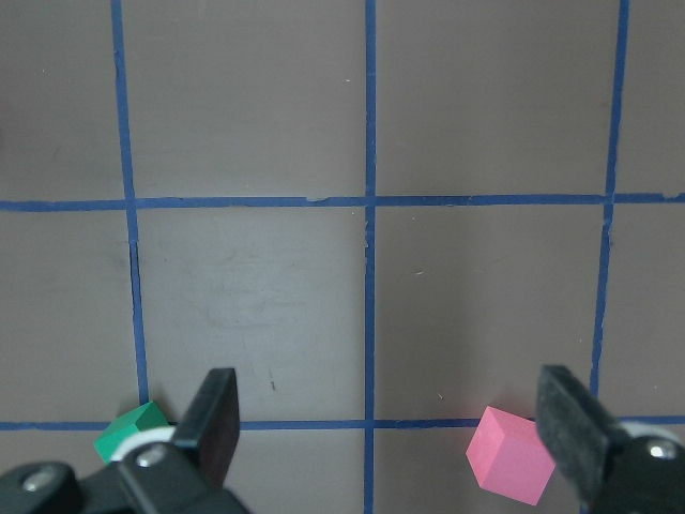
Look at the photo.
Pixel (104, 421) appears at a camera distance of twenty-one inches.
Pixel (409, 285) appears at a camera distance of twenty inches.
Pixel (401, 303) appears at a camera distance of twenty inches.
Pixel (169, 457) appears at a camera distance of four inches.
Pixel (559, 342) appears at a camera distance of twenty inches.
